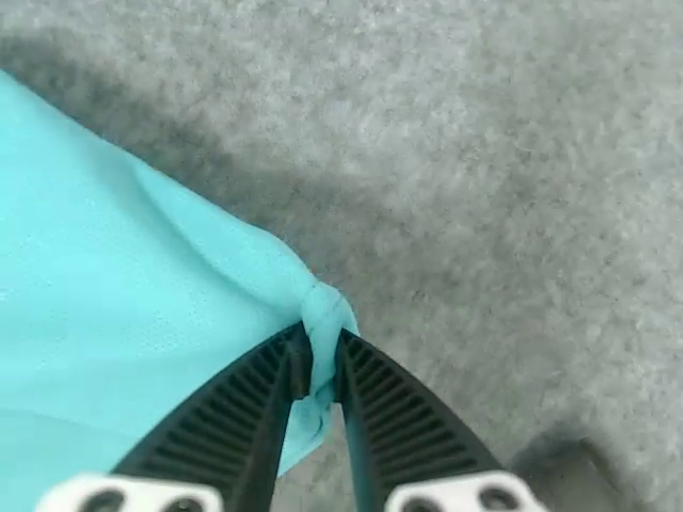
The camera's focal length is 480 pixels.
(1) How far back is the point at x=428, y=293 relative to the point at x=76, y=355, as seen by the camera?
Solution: 0.060 m
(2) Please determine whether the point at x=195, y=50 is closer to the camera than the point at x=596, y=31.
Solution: yes
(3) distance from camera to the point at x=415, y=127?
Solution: 0.195 m
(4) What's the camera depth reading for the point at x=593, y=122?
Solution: 0.214 m
